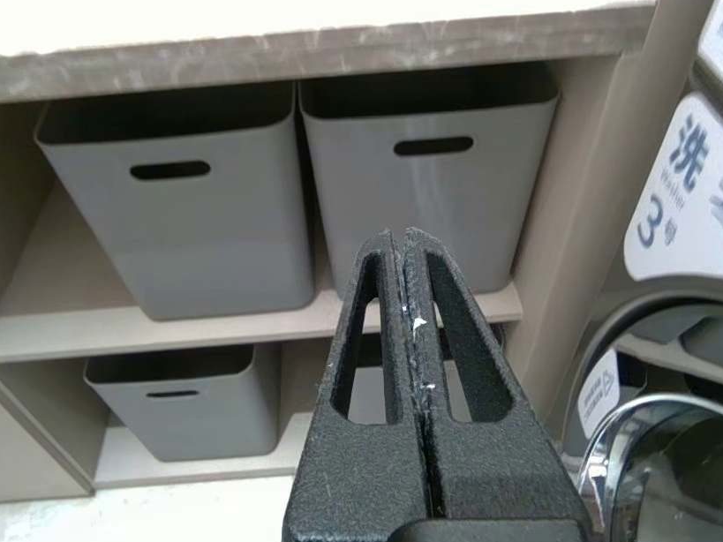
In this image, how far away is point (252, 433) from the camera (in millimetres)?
976

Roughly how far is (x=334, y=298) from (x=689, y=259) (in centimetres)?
47.3

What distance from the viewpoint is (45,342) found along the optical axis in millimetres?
743

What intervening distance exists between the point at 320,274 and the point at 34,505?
0.73 m

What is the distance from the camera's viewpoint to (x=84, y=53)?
0.40 m

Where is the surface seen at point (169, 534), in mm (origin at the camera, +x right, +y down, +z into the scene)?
(-339, 461, 997)

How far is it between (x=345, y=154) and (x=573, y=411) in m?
0.35

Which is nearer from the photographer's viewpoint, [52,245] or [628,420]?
[628,420]

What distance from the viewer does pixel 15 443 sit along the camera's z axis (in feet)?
2.84

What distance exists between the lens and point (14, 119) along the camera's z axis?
2.817ft

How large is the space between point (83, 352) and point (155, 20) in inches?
19.01

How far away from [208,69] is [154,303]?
15.47 inches

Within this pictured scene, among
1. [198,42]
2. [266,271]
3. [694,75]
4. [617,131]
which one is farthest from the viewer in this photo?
[266,271]

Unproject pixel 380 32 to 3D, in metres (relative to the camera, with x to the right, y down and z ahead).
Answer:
(0.012, -0.169, 0.402)

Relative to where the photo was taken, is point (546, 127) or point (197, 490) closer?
point (546, 127)

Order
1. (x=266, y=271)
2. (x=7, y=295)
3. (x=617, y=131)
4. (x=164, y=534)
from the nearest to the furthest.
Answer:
(x=617, y=131) < (x=266, y=271) < (x=7, y=295) < (x=164, y=534)

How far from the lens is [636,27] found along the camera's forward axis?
1.363ft

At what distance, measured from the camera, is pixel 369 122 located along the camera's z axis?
53.4cm

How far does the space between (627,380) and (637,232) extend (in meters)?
0.13

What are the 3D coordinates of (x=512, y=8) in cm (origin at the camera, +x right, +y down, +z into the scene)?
(10.6, -18.7, 40.5)

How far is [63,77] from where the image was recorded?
0.41m

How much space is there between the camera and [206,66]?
1.342ft

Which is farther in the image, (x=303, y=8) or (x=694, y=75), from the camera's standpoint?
(x=303, y=8)
